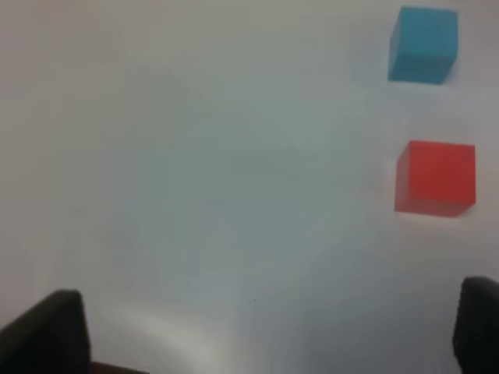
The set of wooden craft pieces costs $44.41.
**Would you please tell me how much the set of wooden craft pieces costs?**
$44.41

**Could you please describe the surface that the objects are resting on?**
A smooth, pale grey surface

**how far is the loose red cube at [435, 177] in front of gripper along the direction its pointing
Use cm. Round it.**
18 cm

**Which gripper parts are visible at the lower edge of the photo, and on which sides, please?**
Dark fingertips, at left and right

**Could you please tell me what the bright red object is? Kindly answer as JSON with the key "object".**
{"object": "cube"}

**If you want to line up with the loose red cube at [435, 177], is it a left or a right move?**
Right

